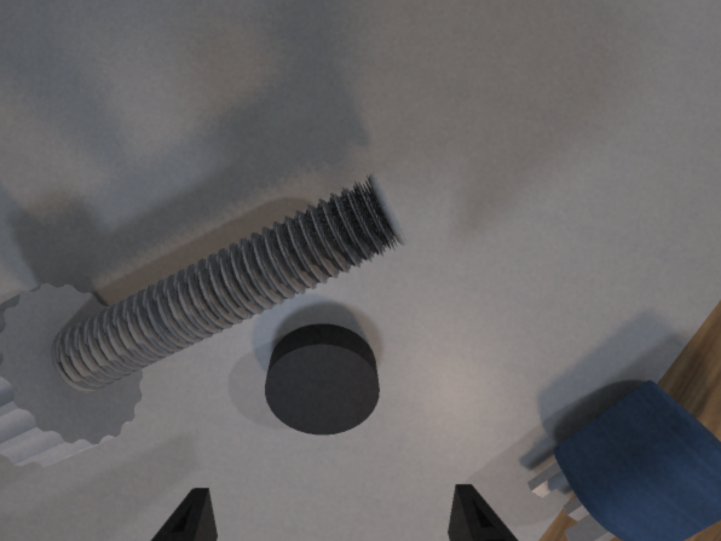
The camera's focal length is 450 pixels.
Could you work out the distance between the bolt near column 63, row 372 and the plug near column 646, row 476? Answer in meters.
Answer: Approximately 0.175 m
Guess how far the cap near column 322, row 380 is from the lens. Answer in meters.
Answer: Approximately 0.146 m
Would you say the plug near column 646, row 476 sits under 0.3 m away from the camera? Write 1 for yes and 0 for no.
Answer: 1
